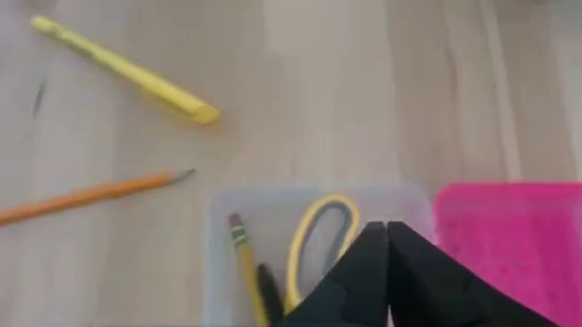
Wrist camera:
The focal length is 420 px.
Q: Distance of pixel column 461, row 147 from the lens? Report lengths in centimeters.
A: around 29.1 centimeters
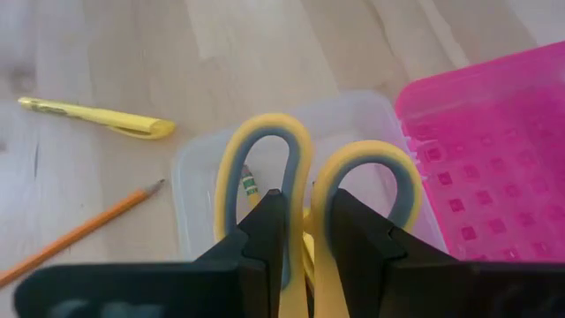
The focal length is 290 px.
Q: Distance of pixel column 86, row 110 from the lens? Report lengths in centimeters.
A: around 21.5 centimeters
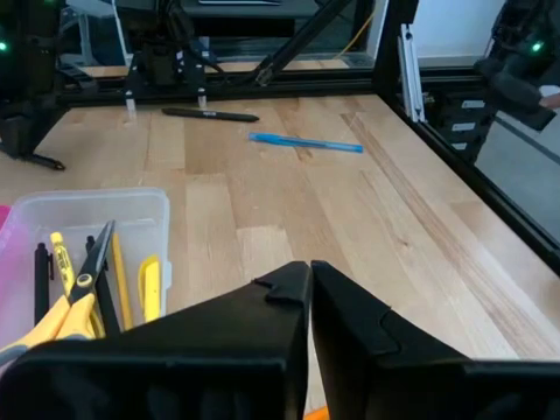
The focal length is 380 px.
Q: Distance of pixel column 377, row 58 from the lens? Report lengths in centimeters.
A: around 63.2 centimeters
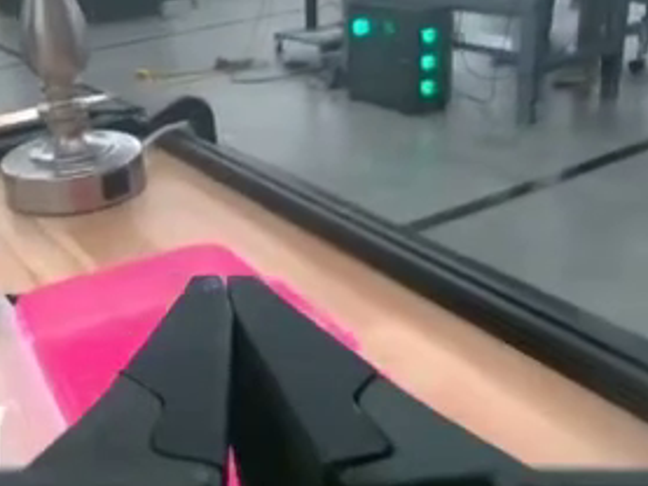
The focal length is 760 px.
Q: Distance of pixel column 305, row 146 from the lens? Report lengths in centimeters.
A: around 321.7 centimeters
